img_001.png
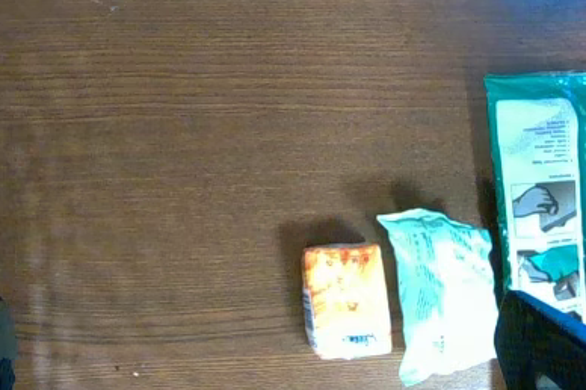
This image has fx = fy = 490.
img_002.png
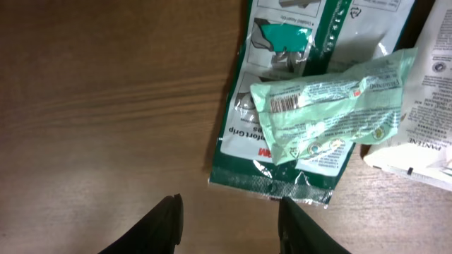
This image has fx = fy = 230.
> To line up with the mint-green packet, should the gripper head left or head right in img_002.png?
right
